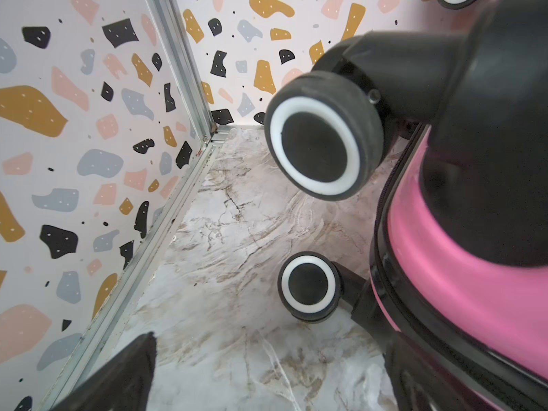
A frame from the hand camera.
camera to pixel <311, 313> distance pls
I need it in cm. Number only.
19.1
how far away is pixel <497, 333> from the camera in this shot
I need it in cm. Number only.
8.5
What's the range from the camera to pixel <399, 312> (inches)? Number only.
4.9
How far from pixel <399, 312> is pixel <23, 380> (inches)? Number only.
14.2
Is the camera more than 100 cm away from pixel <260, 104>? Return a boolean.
false
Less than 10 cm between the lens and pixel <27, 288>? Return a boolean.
false
